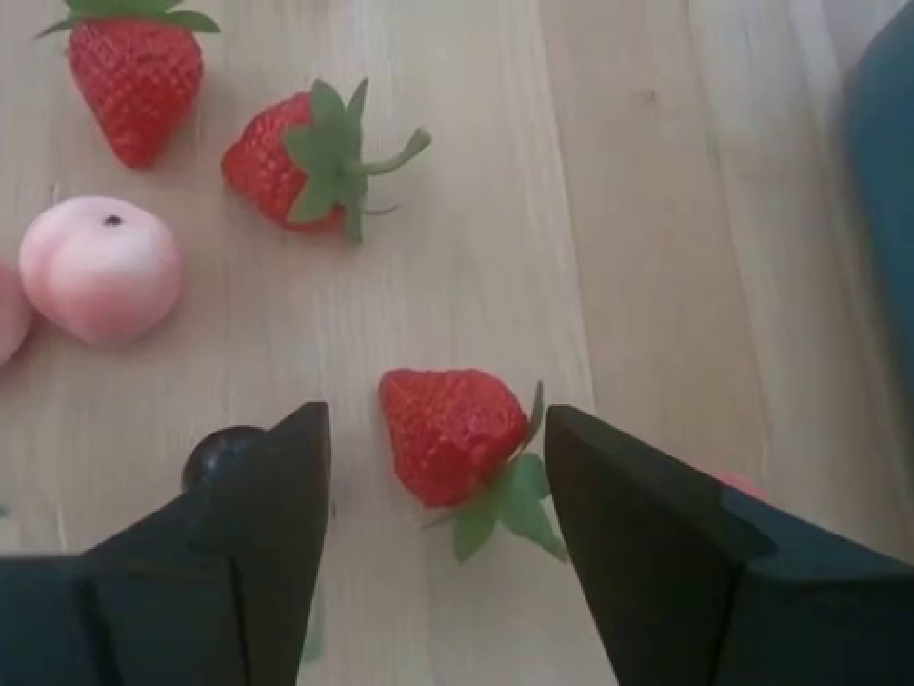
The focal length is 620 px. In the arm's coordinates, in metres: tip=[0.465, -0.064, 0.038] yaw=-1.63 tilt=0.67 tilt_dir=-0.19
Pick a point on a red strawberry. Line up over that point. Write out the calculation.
Red strawberry: pixel (456, 433)
Spot straight below the gripper: (407, 457)
Offset right in the image: about 0.009 m
Offset up in the image: about 0.005 m
Image right, in the arm's axes = (cos(yaw), sin(yaw)) = (cos(-1.63), sin(-1.63)) = (-0.059, -0.998)
Image up, in the arm's axes = (-sin(yaw), cos(yaw)) = (0.998, -0.059)
Move = offset right * image right + offset up * image up = 0.009 * (-0.059, -0.998) + 0.005 * (0.998, -0.059) = (0.004, -0.009) m
Goal = tip + move = (0.465, -0.064) + (0.004, -0.009) = (0.469, -0.073) m
Length of the move = sqrt(0.004^2 + (-0.009)^2) = 0.010 m
Lined up already (within 0.02 m)? 0.010 < 0.02, so yes
